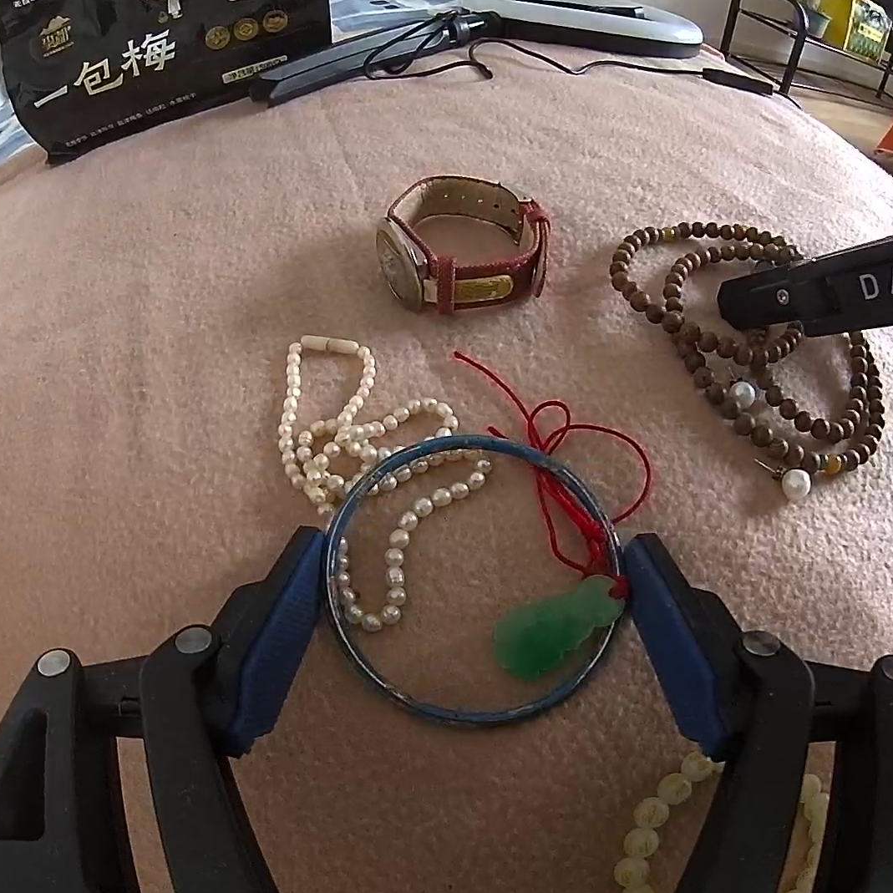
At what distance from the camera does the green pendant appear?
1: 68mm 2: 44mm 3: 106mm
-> 3
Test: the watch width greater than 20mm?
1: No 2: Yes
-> 2
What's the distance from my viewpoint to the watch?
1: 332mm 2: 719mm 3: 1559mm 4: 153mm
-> 4
